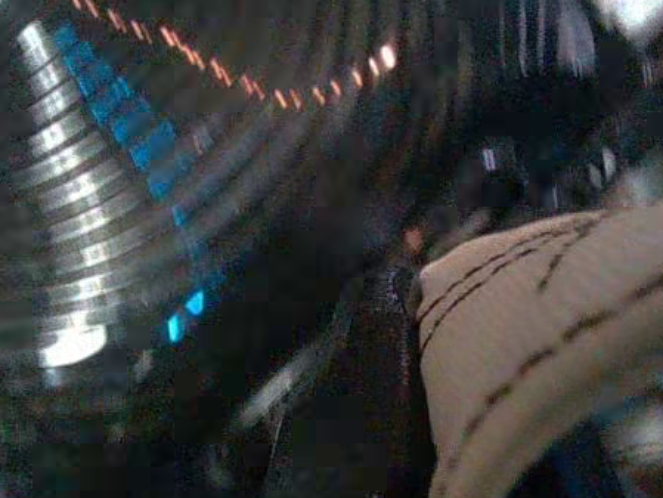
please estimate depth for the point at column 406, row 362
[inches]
2.6 inches
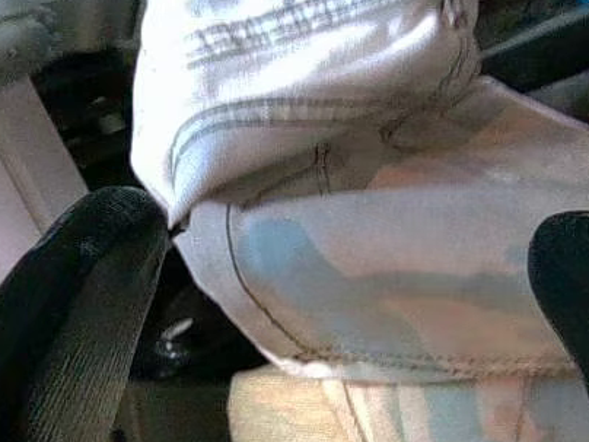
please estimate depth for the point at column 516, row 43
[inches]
19.0 inches
